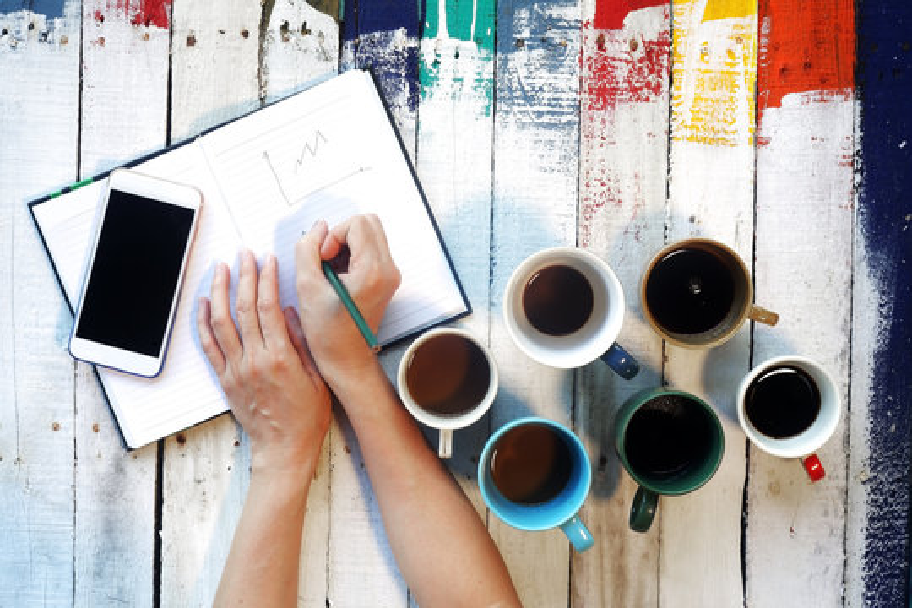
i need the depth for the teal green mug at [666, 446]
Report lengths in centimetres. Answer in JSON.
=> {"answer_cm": 73.5}
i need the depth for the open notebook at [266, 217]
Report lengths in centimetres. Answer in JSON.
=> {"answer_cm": 76.0}
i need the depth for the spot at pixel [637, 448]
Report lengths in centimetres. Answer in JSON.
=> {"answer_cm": 73.1}
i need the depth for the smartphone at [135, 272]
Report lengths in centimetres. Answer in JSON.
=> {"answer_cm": 75.1}
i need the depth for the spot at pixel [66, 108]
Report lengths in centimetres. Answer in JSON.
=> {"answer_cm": 76.9}
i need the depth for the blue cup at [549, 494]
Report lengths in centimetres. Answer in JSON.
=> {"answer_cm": 73.6}
